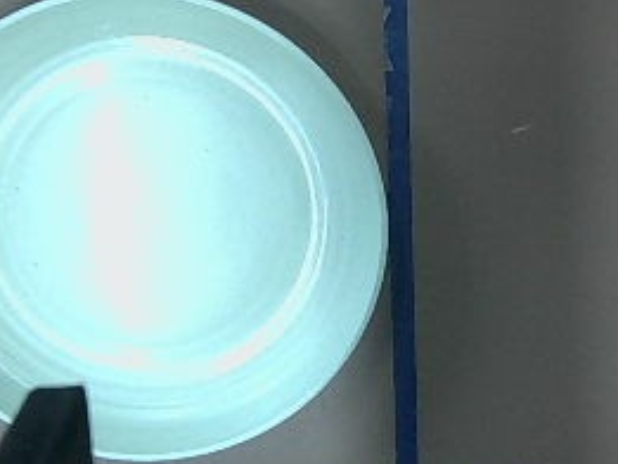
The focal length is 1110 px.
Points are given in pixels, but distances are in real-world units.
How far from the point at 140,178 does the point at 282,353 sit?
9.5cm

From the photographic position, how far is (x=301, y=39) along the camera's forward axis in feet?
1.454

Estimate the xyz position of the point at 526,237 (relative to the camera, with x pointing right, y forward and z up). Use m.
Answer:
(0.093, 0.471, -0.002)

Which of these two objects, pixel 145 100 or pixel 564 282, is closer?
pixel 145 100

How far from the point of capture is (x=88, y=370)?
47.9 cm

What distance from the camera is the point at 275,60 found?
0.429 meters

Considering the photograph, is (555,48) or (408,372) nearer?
(555,48)

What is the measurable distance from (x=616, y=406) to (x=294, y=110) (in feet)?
0.652

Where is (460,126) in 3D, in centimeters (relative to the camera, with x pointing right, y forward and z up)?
(6.3, 45.5, 4.4)

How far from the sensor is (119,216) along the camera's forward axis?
460 millimetres

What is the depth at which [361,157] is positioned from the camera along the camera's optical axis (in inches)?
17.28

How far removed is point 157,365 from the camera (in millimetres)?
480

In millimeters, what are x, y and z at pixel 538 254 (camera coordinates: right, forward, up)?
(98, 474, -10)

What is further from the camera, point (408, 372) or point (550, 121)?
point (408, 372)

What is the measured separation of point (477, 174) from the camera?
1.515 ft

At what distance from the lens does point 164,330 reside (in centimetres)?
47.6

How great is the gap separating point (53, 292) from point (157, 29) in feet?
0.398

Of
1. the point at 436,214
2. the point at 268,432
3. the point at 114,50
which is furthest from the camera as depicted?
the point at 268,432

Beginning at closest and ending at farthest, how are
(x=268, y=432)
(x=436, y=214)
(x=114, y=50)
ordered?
(x=114, y=50)
(x=436, y=214)
(x=268, y=432)

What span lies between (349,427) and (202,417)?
0.067 metres

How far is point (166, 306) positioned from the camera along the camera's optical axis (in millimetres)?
473

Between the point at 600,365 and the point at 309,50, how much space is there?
19.0 cm

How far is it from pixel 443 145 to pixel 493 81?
0.033 meters
